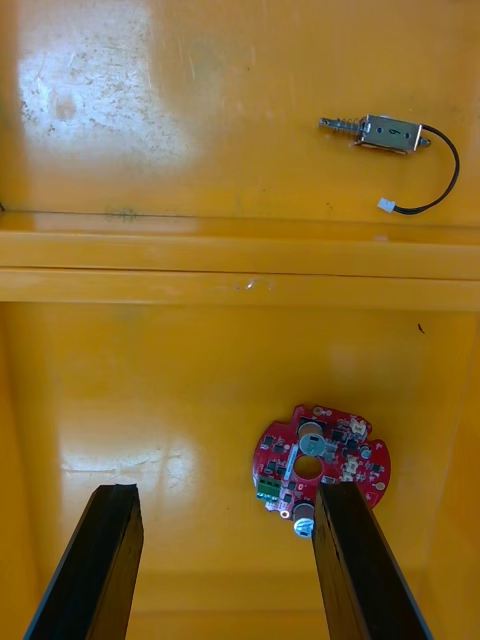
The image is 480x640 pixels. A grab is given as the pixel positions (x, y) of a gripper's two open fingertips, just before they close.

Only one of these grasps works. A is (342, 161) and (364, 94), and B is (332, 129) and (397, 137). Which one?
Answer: A

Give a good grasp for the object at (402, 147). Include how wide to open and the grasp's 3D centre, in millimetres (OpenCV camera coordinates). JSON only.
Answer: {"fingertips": [[356, 168], [374, 96]], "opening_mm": 37, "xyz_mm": [74, -97, 214]}

